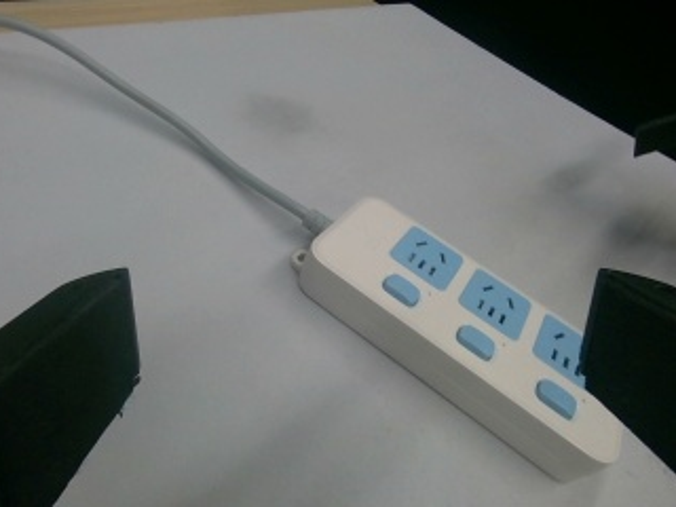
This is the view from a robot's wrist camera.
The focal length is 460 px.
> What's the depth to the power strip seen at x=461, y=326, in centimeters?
It's about 22.0 cm away.
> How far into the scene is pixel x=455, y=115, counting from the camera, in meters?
It's roughly 0.450 m from the lens.
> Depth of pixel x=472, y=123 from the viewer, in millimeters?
Close to 448 mm.
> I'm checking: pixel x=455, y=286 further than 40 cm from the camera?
No.
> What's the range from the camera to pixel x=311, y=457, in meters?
Depth: 0.184 m.
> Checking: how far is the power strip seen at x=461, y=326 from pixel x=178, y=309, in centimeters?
Looks like 13.4 cm.
